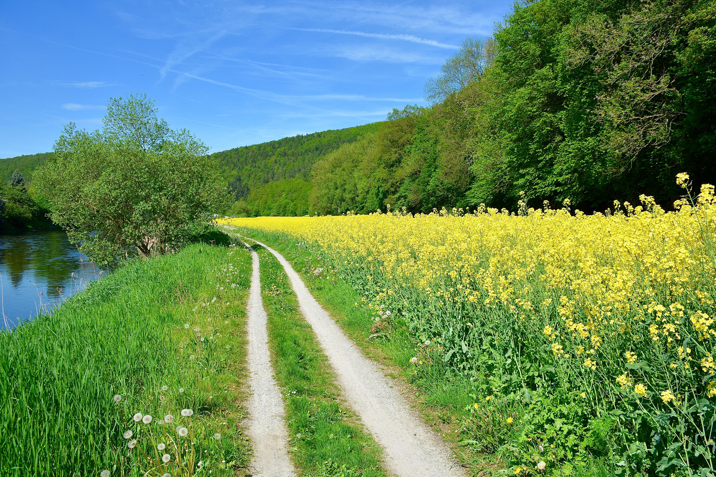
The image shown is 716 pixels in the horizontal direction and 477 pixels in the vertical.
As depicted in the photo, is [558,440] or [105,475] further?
[558,440]

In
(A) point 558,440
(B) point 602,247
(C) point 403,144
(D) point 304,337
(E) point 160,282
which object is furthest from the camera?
(C) point 403,144

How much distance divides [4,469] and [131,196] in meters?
20.4

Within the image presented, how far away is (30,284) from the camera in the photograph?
18.8 metres

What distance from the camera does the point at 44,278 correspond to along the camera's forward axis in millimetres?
20203

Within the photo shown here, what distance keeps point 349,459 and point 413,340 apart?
10.4 ft

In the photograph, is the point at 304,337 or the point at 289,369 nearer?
the point at 289,369

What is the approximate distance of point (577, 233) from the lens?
6594 millimetres

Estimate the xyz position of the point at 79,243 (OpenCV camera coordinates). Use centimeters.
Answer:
(-1645, 27, 2161)

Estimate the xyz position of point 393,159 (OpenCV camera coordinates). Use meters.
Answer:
(4.98, -11.10, 51.22)

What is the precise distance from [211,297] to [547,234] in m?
8.73

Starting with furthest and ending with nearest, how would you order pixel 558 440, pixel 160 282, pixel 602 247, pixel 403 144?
1. pixel 403 144
2. pixel 160 282
3. pixel 602 247
4. pixel 558 440

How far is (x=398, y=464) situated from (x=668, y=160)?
20.6 m

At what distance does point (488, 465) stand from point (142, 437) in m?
3.69

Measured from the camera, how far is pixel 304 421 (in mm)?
4941

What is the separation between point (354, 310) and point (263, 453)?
5325 millimetres

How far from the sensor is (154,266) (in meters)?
14.6

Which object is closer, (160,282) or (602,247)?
(602,247)

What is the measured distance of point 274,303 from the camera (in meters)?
10.9

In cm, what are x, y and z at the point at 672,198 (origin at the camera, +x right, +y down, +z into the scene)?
(1642, -211, 1911)

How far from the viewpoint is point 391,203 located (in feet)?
169

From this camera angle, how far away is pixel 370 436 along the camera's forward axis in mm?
4750

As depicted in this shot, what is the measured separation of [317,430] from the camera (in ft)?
15.7
